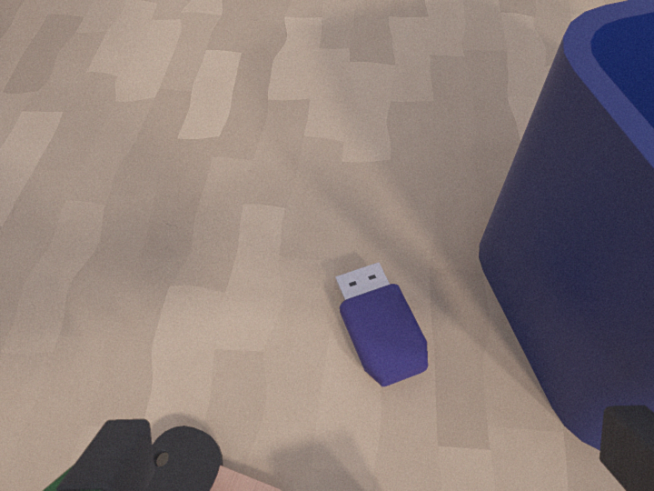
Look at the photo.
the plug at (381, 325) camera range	14 cm
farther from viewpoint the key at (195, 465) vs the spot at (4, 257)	the spot at (4, 257)
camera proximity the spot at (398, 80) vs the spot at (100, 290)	the spot at (100, 290)
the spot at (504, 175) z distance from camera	18 cm
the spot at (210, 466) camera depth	13 cm
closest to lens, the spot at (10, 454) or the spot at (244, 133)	the spot at (10, 454)
